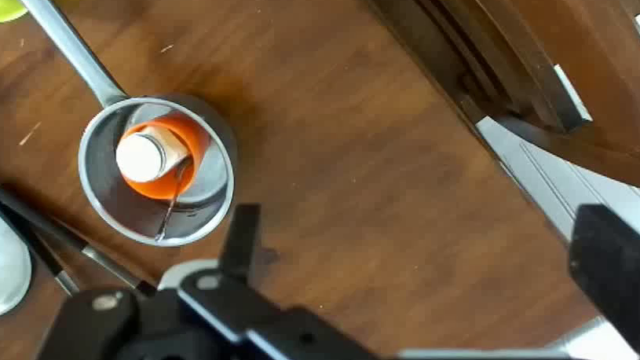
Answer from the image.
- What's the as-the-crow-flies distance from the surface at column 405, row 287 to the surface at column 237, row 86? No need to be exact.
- About 299 millimetres, straight-line.
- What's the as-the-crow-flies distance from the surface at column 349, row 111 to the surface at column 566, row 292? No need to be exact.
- About 323 millimetres, straight-line.
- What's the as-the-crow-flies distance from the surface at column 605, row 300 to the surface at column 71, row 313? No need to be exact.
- About 123 millimetres, straight-line.
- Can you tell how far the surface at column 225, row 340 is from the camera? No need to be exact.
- It's roughly 101 millimetres from the lens.
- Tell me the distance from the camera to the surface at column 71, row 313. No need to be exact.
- Approximately 105 millimetres.
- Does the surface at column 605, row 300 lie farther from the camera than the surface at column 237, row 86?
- Nope.
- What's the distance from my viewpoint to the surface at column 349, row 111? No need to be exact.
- I'd estimate 597 millimetres.
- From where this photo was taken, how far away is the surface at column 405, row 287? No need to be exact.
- The surface at column 405, row 287 sits about 676 millimetres away.
